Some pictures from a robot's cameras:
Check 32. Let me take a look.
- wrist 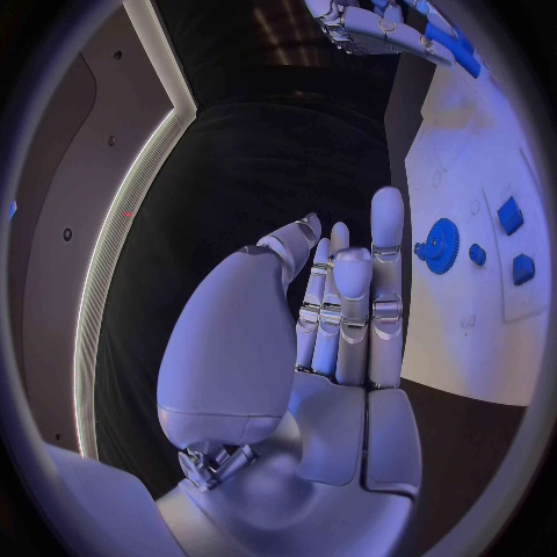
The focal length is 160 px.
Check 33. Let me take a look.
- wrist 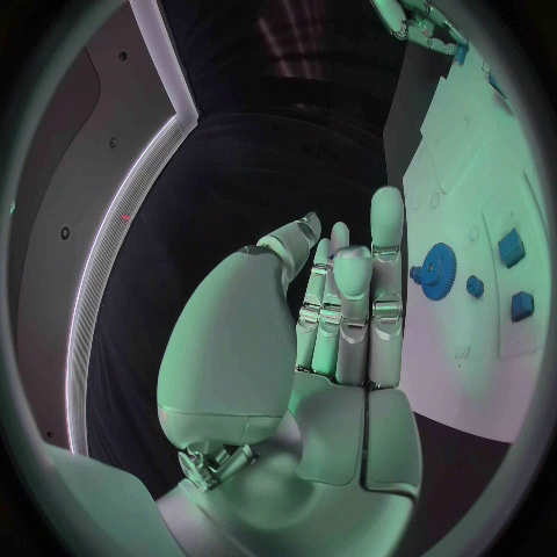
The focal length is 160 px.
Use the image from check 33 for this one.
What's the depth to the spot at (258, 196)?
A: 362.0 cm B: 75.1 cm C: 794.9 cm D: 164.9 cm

B

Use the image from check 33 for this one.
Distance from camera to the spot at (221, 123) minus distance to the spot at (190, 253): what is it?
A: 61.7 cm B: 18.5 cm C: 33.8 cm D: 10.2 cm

C

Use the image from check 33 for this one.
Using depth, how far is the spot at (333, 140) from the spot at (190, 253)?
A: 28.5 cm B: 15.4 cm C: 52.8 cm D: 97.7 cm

D

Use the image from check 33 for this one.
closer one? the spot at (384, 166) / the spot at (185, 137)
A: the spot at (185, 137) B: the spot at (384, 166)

B

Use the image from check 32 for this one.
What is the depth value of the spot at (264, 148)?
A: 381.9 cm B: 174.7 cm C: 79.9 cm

C

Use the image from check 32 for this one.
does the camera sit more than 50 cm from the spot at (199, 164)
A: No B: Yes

B

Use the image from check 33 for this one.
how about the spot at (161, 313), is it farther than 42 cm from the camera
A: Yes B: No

A

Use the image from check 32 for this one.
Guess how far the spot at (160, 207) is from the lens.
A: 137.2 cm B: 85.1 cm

B

